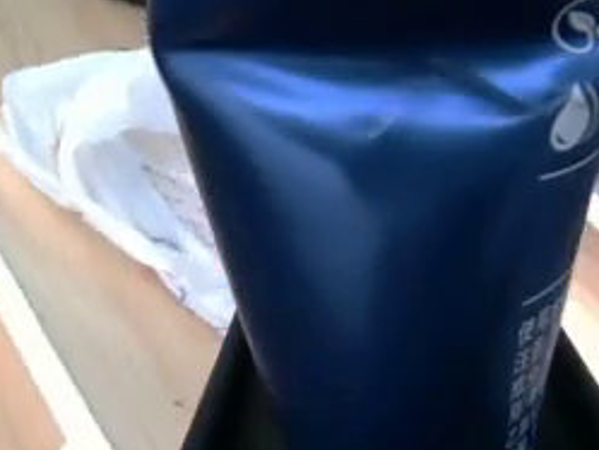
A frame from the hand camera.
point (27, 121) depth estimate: 47.5 centimeters
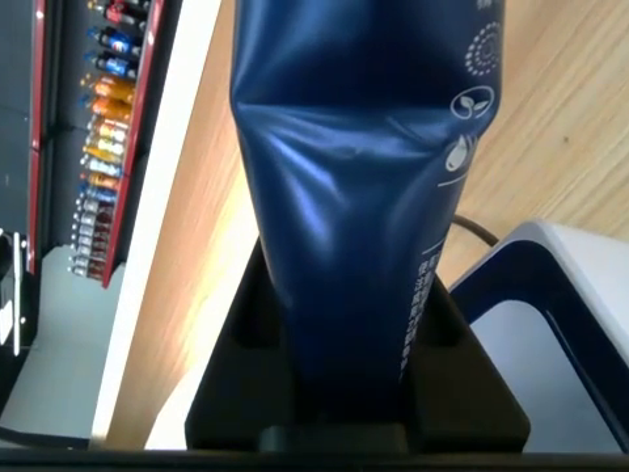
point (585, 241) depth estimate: 11.6 centimeters
